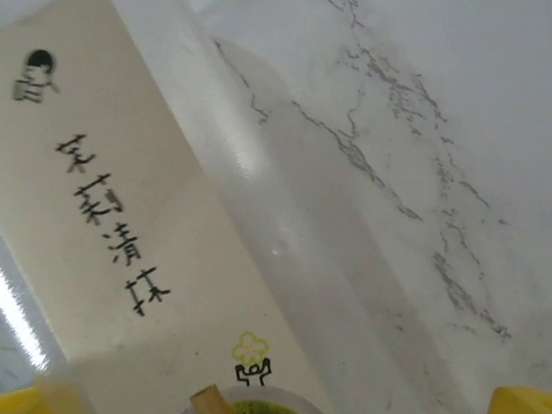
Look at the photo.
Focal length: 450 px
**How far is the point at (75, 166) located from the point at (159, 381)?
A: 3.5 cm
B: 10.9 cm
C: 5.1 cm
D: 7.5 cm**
A

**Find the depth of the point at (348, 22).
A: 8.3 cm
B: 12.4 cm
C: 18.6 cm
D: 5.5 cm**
B

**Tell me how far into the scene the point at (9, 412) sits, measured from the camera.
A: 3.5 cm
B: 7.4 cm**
B

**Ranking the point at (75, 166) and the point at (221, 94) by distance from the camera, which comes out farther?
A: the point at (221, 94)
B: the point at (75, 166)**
A

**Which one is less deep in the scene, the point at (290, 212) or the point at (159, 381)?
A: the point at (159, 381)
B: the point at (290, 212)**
A

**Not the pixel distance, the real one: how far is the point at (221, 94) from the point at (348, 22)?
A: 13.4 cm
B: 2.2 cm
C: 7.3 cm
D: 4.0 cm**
D

